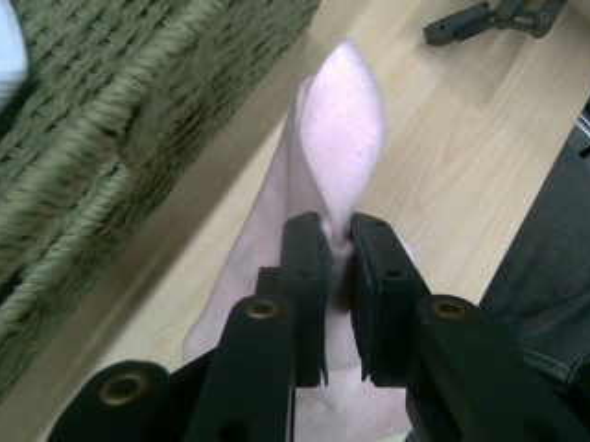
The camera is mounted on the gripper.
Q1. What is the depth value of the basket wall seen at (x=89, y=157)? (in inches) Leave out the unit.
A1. 3.7

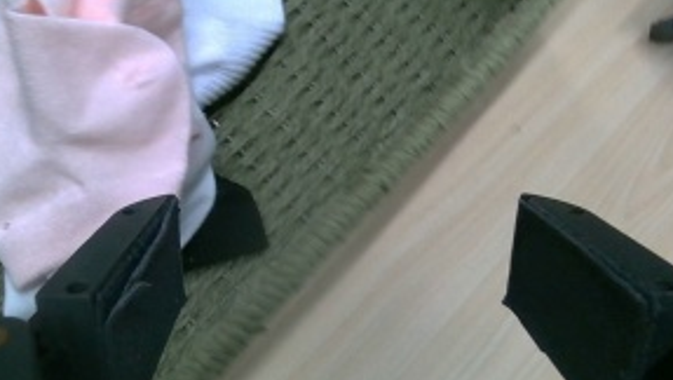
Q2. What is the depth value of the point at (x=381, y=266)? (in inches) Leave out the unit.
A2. 10.1

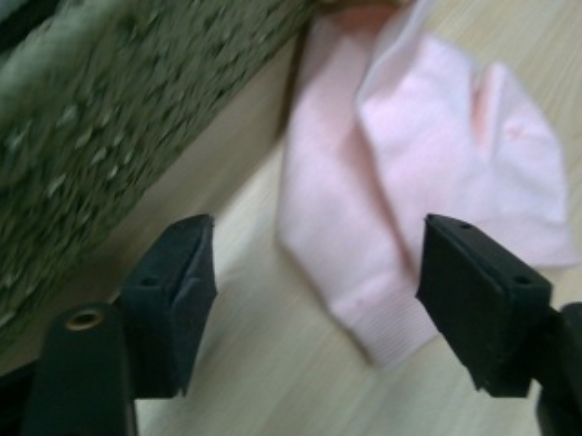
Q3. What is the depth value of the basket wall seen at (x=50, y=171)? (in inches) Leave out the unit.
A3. 3.4

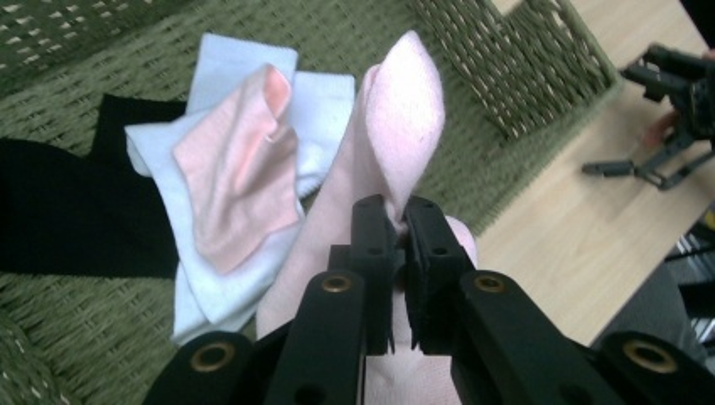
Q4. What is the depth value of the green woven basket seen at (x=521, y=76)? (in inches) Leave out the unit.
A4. 11.2

